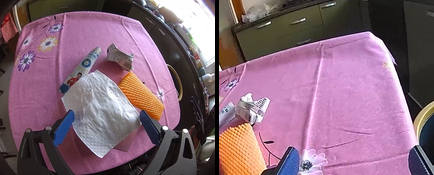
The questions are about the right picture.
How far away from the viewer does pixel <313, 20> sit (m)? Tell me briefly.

It's roughly 1.80 m from the lens.

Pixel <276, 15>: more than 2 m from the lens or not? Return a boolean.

False

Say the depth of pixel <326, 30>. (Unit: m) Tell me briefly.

About 1.86 m from the camera.

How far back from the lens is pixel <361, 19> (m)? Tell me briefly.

Roughly 1.84 m.

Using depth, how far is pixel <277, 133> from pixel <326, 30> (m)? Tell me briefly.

~1.70 m

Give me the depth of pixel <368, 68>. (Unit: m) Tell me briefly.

Somewhere near 0.39 m.

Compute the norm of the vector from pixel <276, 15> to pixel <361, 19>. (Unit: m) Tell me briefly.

About 0.85 m apart.

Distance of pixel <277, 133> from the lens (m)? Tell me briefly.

0.29 m from the camera.

